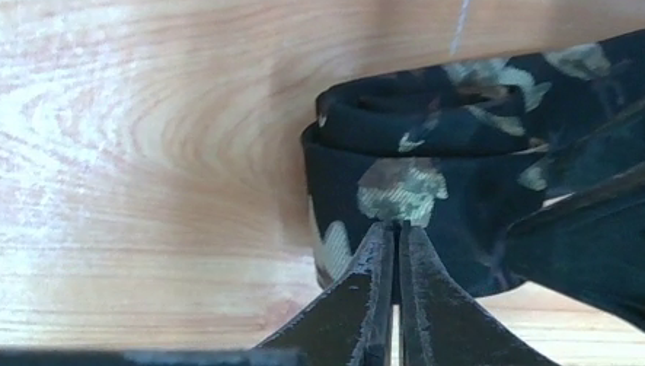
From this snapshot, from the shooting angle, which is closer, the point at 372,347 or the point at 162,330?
the point at 372,347

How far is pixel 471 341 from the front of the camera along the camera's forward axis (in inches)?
3.20

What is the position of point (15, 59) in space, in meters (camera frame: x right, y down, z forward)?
(-0.075, -0.031, 0.164)

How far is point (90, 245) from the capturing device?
17.7 cm

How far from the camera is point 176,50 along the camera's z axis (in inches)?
6.74

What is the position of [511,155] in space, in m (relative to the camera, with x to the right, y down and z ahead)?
(0.048, -0.007, 0.155)

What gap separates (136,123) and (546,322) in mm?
151

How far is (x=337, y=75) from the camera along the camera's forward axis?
0.182 m

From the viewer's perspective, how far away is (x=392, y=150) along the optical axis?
0.511 feet

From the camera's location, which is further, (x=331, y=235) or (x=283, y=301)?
(x=283, y=301)

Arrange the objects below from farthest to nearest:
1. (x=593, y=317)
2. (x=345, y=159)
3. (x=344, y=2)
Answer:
1. (x=593, y=317)
2. (x=344, y=2)
3. (x=345, y=159)

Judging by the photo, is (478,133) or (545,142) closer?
(478,133)

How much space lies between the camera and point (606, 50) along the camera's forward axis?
187 mm

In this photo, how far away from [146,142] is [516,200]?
9.9 cm

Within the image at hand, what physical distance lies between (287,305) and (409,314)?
103 millimetres

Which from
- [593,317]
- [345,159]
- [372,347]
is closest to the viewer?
[372,347]

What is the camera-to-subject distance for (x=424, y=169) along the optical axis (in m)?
0.150

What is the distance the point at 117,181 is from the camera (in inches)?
6.90

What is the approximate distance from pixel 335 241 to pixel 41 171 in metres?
0.077

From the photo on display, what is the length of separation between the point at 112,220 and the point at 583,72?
0.469ft

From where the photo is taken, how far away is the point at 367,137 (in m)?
0.159

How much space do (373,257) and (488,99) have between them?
0.250 ft

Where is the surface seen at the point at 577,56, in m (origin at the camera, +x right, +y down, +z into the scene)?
(0.079, -0.039, 0.186)
